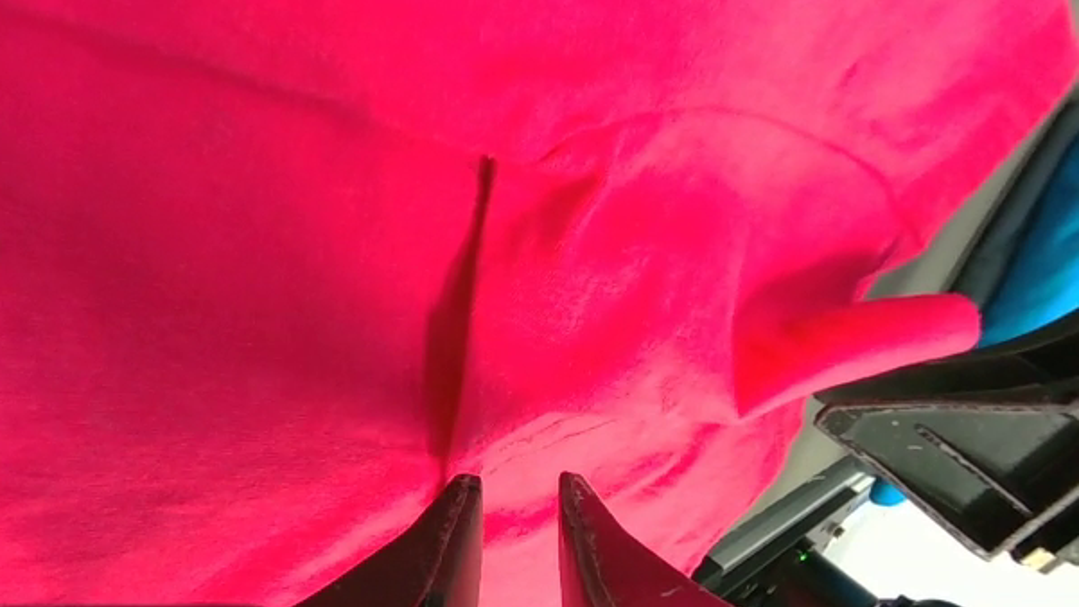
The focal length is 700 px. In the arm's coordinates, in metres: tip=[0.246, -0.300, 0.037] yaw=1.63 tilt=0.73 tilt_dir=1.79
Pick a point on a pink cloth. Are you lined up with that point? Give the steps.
Pink cloth: at (246, 300)
Going straight down, the gripper lands at: (472, 449)
Error right in the image ≈ -0.036 m
Error up in the image ≈ 0.054 m
Image right, in the arm's axes = (cos(yaw), sin(yaw)) = (cos(1.63), sin(1.63)) = (-0.059, 0.998)
Image up, in the arm's axes = (-sin(yaw), cos(yaw)) = (-0.998, -0.059)
Move = error right * image right + error up * image up = -0.036 * (-0.059, 0.998) + 0.054 * (-0.998, -0.059) = (-0.052, -0.039) m
Goal = tip + move = (0.246, -0.300) + (-0.052, -0.039) = (0.194, -0.339) m
Length of the move = sqrt((-0.052)^2 + (-0.039)^2) = 0.065 m
Lined up (within 0.02 m)? 0.065 >= 0.02, so no
